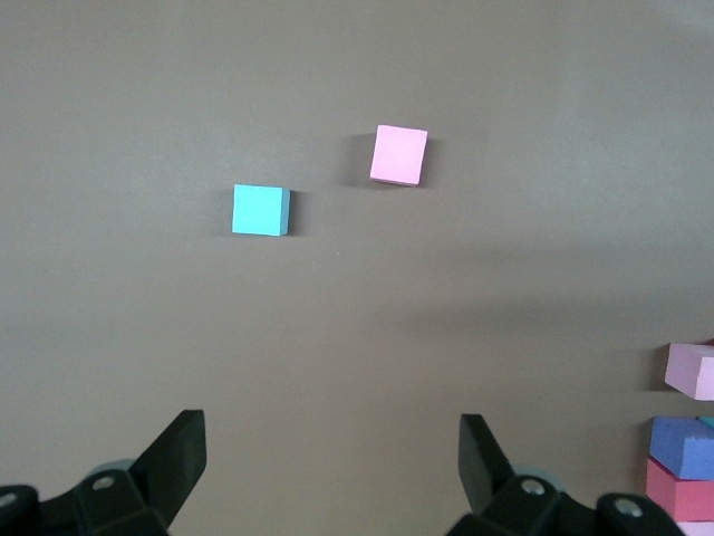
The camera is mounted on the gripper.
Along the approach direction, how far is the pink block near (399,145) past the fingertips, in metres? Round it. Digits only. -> 0.37
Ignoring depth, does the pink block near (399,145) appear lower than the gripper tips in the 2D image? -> no
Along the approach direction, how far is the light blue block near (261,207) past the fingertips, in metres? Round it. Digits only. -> 0.37
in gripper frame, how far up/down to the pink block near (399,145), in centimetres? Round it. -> 18 up
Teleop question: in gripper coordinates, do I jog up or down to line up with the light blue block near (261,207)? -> up
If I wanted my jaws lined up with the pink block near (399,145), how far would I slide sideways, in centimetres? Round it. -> 6 to the right
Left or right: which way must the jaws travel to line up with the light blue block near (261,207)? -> left
